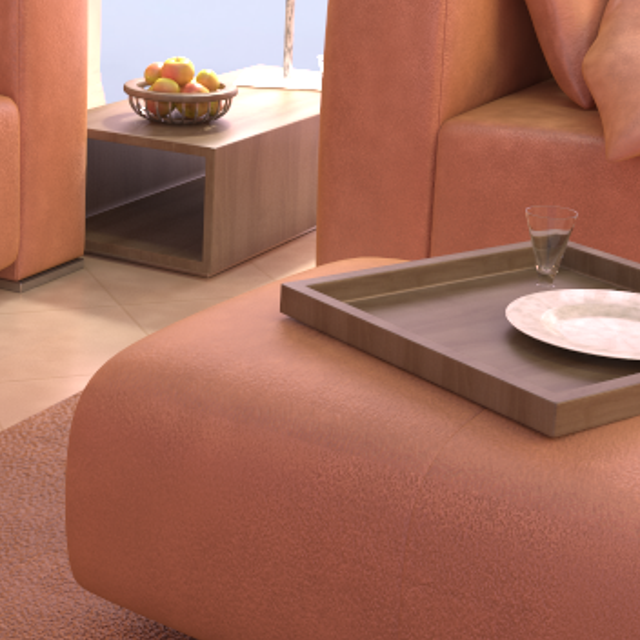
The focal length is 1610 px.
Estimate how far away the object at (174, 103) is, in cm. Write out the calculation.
Edges: (124, 89), (235, 96)
Physical size ≈ 23.1 cm
Apparent size = sqrt((235 - 124)^2 + (96 - 89)^2) = 111 px
Distance = focal length * physical size / apparent size = 1610 * 23.1 / 111 = 335.1 cm
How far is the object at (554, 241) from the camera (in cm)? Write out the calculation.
Edges: (572, 208), (546, 286)
Physical size ≈ 9.8 cm
Apparent size = sqrt((572 - 546)^2 + (286 - 208)^2) = 82 px
Distance = focal length * physical size / apparent size = 1610 * 9.8 / 82 = 192.4 cm
